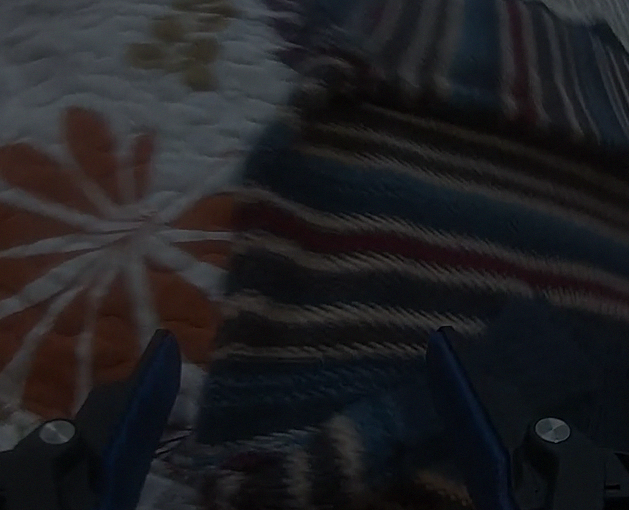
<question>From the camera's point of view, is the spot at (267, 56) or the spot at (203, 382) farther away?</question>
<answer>The spot at (267, 56)</answer>
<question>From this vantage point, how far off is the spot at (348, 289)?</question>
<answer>8.4 inches</answer>
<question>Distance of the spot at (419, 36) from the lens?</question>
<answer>11.3 inches</answer>
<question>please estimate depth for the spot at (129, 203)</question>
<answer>8.1 inches</answer>
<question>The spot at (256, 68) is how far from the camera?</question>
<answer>10.1 inches</answer>
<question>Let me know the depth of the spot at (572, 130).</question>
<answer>10.9 inches</answer>
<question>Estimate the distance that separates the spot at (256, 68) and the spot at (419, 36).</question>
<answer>4.4 inches</answer>
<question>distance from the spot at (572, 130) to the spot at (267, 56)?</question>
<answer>7.9 inches</answer>
